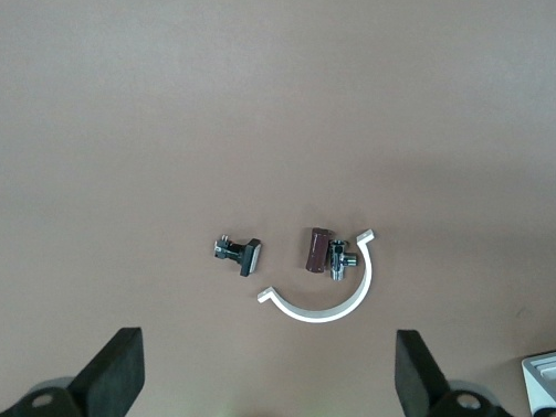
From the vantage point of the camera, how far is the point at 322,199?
626 millimetres

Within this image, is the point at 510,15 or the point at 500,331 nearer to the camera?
the point at 510,15

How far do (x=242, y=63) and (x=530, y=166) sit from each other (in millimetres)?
433

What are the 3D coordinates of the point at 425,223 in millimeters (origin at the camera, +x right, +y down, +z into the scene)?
(217, 22, 625)

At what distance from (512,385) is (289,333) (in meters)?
0.371

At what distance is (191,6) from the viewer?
57.3cm

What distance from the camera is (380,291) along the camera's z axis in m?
0.656

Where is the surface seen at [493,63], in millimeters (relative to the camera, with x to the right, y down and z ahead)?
(294, -199, 562)

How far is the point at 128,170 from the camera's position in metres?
0.636

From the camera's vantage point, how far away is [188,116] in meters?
0.610

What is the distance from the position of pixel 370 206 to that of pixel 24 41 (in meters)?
0.542

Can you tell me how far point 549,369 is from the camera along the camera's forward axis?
2.103 ft

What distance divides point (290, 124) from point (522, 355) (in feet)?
1.692

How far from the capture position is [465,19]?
55.1 centimetres

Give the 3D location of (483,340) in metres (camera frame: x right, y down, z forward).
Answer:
(0.324, 0.207, 0.665)

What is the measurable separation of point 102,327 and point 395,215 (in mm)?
494

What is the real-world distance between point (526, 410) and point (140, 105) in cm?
77.3

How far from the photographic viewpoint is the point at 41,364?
0.728 meters

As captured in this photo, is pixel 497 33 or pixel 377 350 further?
pixel 377 350

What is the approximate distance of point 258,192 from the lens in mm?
631

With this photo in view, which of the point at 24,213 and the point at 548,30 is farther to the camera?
the point at 24,213
